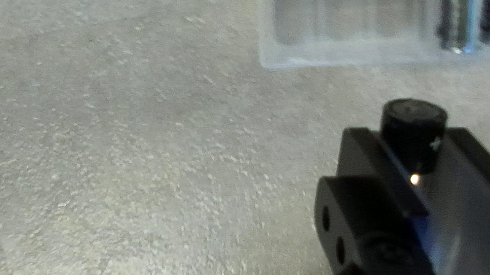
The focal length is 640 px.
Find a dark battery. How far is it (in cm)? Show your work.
Pixel: (414, 127)
Endpoints: (381, 127), (440, 142)
Size in the image = √((440 - 381)² + (142 - 127)²) = 61 px
Physical size ≈ 1.3 cm
Distance = focal length × physical size / size in the image = 640 × 1.3 / 61 = 13.6 cm
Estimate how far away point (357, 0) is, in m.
0.210
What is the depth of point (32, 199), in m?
0.254
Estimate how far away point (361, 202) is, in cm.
13.8
